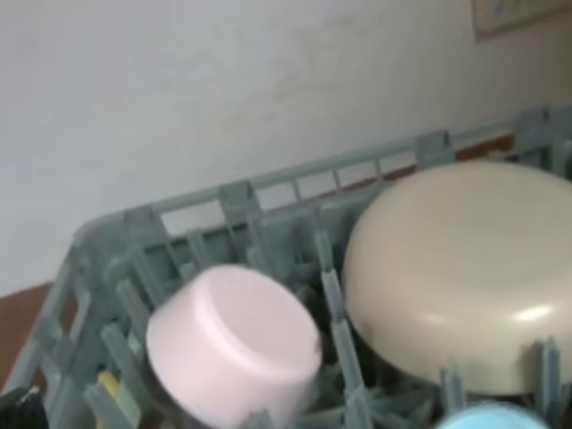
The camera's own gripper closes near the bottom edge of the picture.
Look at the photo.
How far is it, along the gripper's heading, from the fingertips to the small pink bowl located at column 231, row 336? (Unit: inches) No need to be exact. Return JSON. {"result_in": 8}
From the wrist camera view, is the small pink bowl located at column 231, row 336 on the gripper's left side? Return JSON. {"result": true}
